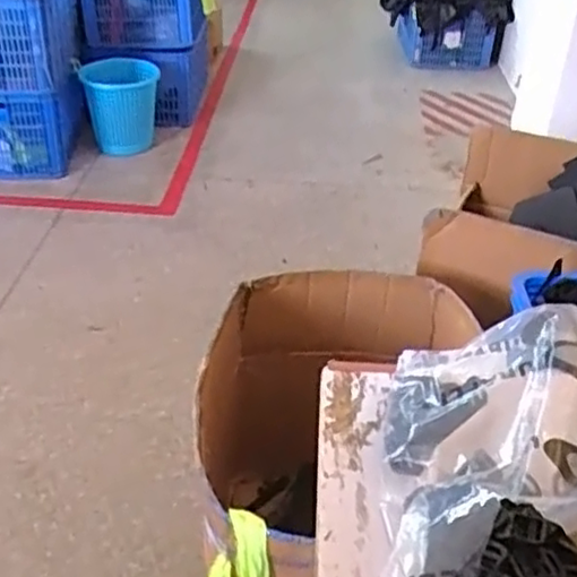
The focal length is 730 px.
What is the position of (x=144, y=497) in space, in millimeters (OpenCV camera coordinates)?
(-279, 402, 1476)

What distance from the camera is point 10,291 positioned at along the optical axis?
6.192 feet

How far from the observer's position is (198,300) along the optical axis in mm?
1919

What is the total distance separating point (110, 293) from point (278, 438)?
26.85 inches

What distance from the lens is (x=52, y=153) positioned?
7.906 feet

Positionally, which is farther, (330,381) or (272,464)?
(272,464)

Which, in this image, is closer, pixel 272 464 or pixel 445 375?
pixel 445 375

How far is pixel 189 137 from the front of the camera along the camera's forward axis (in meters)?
2.555

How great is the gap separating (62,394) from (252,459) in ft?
1.480

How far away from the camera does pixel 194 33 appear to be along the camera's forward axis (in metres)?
2.451

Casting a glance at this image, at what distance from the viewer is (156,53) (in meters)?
2.503

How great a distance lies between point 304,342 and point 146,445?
1.533 feet

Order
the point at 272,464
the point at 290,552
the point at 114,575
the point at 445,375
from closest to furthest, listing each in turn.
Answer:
1. the point at 445,375
2. the point at 290,552
3. the point at 114,575
4. the point at 272,464

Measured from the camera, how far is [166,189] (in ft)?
7.687

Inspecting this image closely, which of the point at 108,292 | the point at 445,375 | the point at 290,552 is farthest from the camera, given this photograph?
the point at 108,292

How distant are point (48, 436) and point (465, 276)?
0.906 meters

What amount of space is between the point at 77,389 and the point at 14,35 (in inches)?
42.39

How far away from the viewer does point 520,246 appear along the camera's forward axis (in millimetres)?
1153

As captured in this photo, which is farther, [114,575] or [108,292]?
[108,292]

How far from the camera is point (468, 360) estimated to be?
2.024 ft

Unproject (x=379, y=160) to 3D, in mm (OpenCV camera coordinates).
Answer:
(320, -452, 2541)

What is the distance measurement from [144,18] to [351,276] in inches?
62.57

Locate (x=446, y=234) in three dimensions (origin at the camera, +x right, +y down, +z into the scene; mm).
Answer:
(266, -91, 1226)
